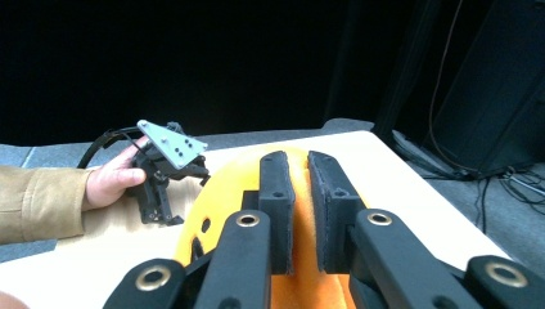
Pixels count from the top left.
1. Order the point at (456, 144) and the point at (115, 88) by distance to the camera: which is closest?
The point at (115, 88), I think.
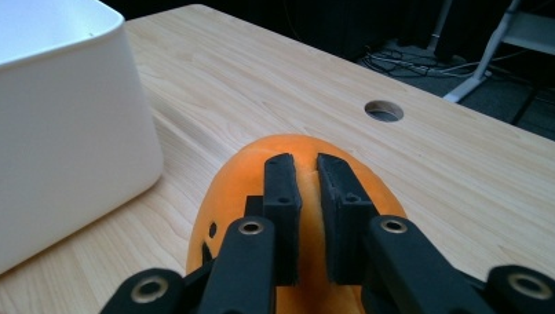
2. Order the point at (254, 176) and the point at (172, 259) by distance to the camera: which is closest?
The point at (254, 176), I think.
